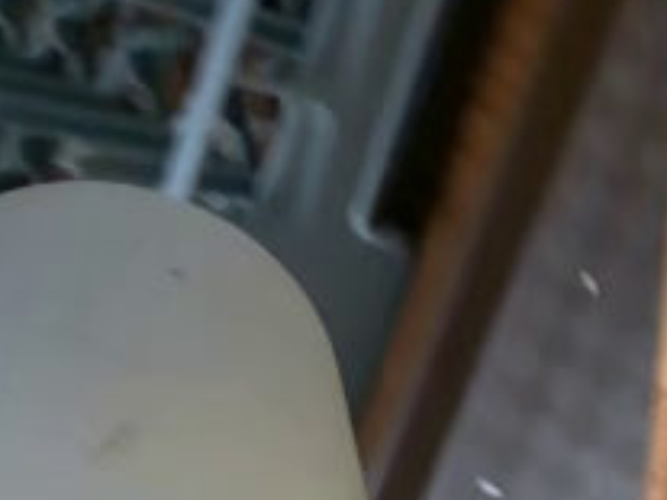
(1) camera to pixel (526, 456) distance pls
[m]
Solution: 0.309 m.
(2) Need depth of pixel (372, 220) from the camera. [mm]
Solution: Estimated at 321 mm.
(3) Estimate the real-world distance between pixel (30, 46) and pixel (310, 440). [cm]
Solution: Roughly 39.7 cm.
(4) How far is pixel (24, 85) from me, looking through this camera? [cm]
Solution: That's 45.4 cm.
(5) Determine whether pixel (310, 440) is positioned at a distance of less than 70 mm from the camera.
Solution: no
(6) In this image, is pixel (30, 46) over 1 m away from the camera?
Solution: no
